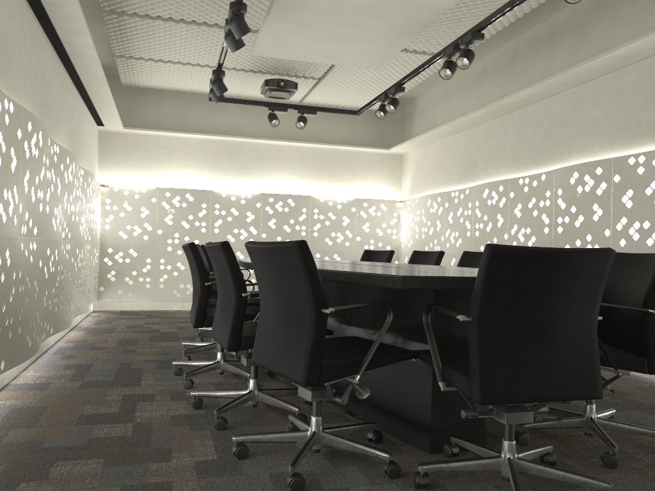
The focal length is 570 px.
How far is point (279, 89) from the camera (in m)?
5.550
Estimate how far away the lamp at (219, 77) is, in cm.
429.2
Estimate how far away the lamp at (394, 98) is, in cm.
462.5
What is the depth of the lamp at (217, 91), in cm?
450.7
